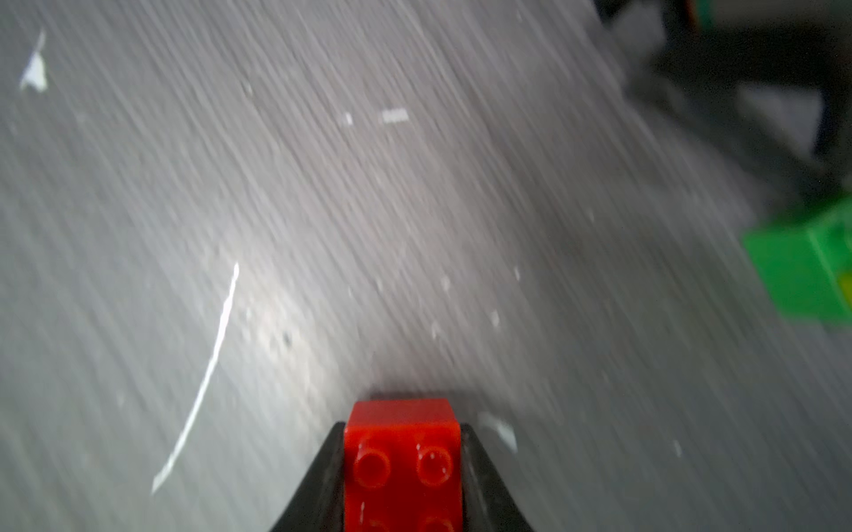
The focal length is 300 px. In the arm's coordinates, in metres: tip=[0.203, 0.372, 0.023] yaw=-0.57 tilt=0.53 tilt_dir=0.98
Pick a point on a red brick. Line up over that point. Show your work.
Red brick: pixel (400, 460)
Spot straight below the gripper: (416, 437)
Error right in the picture ~ -0.004 m
Error up in the picture ~ 0.004 m
Picture right, in the arm's axes = (cos(yaw), sin(yaw)) = (cos(-0.57), sin(-0.57)) = (0.842, -0.540)
Picture up, in the arm's axes = (-sin(yaw), cos(yaw)) = (0.540, 0.842)
Move = error right * picture right + error up * picture up = -0.004 * (0.842, -0.540) + 0.004 * (0.540, 0.842) = (-0.001, 0.006) m
Target = tip + move = (0.203, 0.372) + (-0.001, 0.006) = (0.202, 0.378) m
Distance to move = sqrt((-0.001)**2 + 0.006**2) = 0.006 m
Lined up before moving (within 0.02 m)? 0.006 < 0.02, so yes
